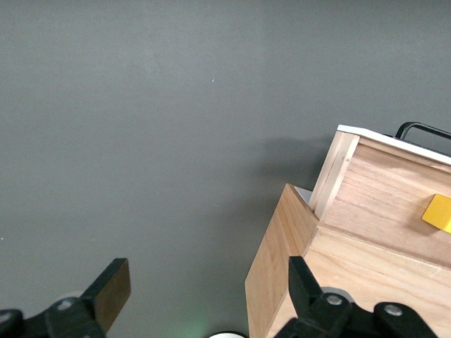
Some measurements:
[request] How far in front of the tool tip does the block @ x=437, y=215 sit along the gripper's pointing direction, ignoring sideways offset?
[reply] Roughly 26.4 centimetres.
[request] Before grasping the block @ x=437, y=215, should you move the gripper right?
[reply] yes
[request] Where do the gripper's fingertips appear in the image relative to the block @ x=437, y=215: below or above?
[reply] Below.
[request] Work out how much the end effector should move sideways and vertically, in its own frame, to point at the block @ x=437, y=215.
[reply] Right: 34.3 centimetres, then down: 2.9 centimetres.
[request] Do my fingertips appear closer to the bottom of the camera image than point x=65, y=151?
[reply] Yes.
